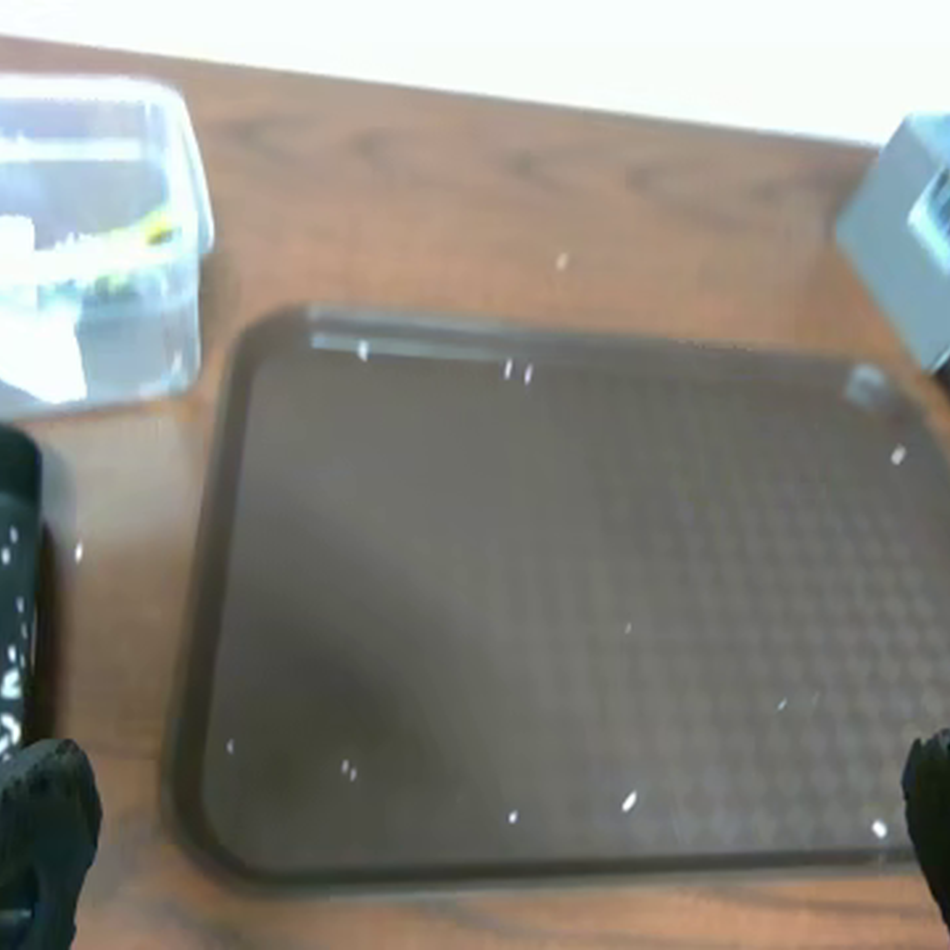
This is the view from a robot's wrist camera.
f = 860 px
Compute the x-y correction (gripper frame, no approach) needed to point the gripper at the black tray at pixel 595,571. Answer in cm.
right: 4.4, down: 15.5

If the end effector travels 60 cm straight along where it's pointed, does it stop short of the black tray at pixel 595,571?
No.

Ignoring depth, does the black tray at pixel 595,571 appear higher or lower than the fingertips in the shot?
Higher.

